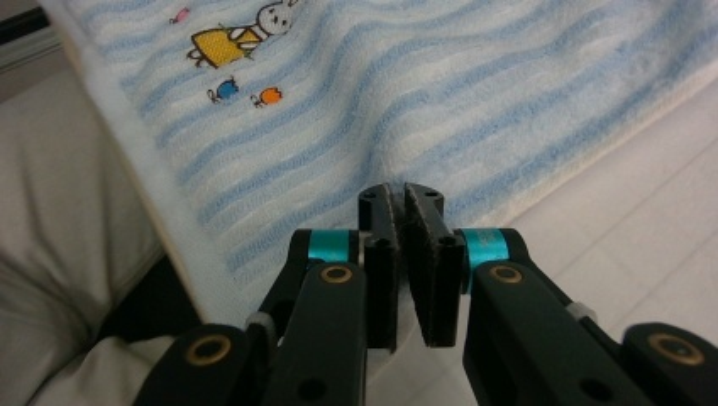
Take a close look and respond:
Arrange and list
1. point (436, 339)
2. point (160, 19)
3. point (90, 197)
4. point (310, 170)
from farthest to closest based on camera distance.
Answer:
point (90, 197) > point (160, 19) > point (310, 170) > point (436, 339)

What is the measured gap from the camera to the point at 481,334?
2.66 inches

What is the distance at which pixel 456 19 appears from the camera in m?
0.155

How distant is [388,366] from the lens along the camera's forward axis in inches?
4.00

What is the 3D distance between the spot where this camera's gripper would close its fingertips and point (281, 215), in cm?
3.5

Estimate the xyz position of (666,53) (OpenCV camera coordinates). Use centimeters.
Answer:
(12.1, -5.9, 14.4)

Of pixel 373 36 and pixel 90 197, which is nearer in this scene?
pixel 373 36

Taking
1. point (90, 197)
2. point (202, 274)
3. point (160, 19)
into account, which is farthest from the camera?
point (90, 197)

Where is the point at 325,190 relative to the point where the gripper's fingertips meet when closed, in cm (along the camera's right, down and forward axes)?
(-2.0, -1.1, 0.9)

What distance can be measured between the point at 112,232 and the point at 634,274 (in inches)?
11.00

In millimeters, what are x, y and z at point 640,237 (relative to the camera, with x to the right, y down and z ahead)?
(88, 11, 114)

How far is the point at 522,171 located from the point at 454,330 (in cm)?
6.6

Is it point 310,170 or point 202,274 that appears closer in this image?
point 202,274

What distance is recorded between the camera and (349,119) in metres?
0.135

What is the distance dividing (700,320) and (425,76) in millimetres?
113

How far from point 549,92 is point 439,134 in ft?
0.156

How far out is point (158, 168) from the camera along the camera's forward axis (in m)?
0.130

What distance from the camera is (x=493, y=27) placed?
153 millimetres

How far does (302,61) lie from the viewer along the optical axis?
150mm

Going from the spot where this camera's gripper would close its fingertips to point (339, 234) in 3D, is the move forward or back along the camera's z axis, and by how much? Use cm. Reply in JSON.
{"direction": "back", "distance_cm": 2.9}

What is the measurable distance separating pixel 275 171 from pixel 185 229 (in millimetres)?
35

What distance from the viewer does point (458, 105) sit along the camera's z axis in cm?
13.5

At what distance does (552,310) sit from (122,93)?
0.164 meters

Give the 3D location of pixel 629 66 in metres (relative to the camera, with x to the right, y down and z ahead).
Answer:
(0.105, -0.053, 0.142)

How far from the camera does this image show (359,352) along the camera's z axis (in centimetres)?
5.1

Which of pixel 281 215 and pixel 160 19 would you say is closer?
pixel 281 215

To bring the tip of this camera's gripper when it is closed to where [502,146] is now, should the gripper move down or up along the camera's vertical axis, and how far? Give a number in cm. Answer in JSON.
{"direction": "up", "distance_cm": 2.6}
